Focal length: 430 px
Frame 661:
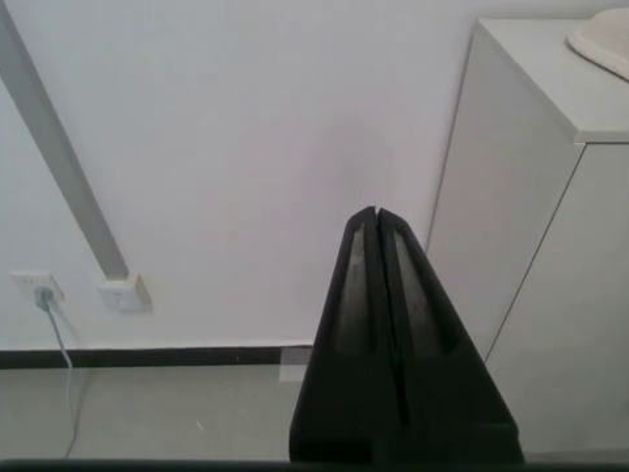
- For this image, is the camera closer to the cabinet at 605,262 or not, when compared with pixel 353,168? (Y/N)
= Y.
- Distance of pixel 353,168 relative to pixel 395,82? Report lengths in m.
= 0.133
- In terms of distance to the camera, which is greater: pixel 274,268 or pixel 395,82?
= pixel 274,268
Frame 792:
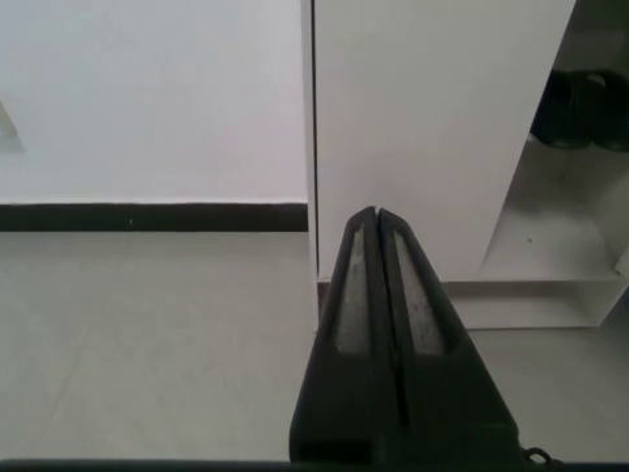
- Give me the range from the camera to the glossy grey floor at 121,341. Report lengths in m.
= 0.718
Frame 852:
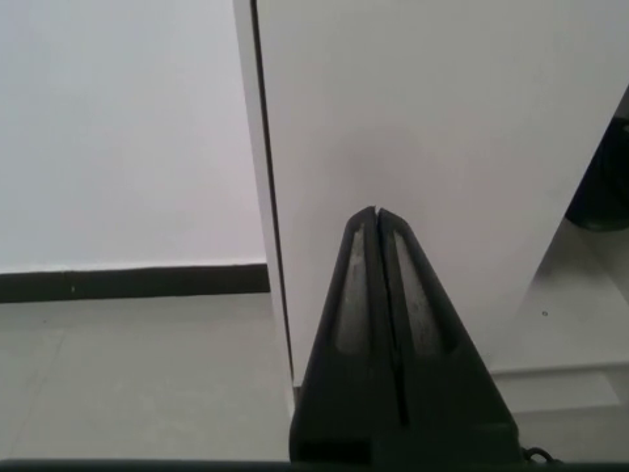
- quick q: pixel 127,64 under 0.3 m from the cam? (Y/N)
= N.
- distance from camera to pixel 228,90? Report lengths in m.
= 0.526
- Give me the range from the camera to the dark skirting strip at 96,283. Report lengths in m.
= 0.731
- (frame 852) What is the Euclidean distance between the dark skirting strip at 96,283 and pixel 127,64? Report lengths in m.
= 0.383
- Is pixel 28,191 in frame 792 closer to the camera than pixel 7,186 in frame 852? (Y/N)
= N.
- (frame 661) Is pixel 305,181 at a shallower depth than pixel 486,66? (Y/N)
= N.
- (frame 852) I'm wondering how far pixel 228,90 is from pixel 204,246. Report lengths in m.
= 0.264
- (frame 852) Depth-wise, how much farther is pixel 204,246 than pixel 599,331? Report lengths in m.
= 0.154
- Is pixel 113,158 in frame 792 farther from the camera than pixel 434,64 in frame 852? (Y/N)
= Y.
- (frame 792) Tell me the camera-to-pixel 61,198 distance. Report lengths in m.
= 0.855
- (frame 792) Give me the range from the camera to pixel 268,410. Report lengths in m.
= 0.628
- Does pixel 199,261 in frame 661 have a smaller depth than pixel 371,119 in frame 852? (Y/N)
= N.
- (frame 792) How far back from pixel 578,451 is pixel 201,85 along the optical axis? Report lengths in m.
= 0.127
